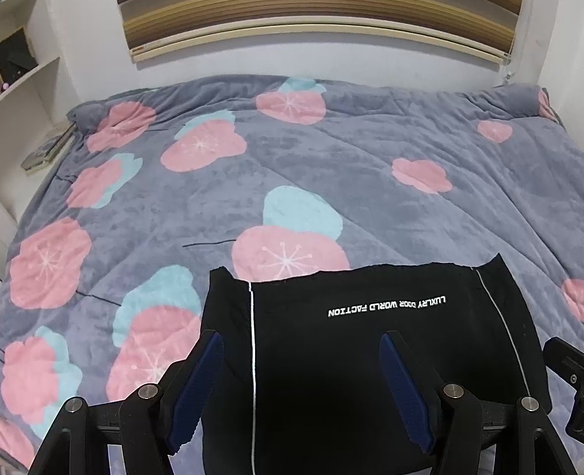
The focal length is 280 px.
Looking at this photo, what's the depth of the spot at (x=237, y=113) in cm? Approx. 76.1 cm
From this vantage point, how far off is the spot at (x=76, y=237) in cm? Approx. 50.5 cm
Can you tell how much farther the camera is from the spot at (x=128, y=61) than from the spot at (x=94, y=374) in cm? Approx. 43.8 cm
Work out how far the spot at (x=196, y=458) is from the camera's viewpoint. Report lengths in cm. Approx. 26.8 cm
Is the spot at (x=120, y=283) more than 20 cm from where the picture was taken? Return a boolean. True
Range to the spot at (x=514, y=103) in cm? Approx. 67.5 cm
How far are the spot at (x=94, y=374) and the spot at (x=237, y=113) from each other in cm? Approx. 74.0 cm
